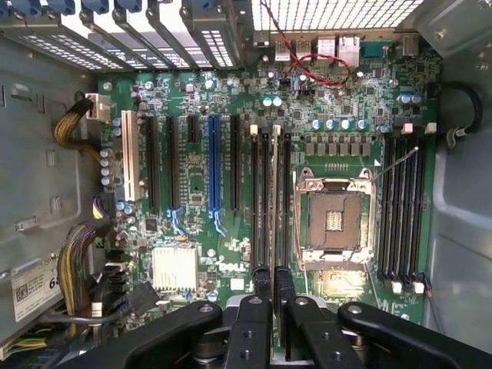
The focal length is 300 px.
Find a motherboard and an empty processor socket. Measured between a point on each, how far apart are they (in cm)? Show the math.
Motherboard: pixel (192, 115), depth: about 28.6 cm
Empty processor socket: pixel (335, 218), depth: about 29.2 cm
Gap in the image plane: about 16.8 cm
Depth gap = 29.2 - 28.6 = 0.6 cm
Distance = sqrt(gap in the image plane^2 + depth gap^2) = sqrt(16.8^2 + 0.6^2) = 16.8 cm
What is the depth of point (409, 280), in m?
0.28
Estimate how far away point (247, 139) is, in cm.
29.0
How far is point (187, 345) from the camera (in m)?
0.09
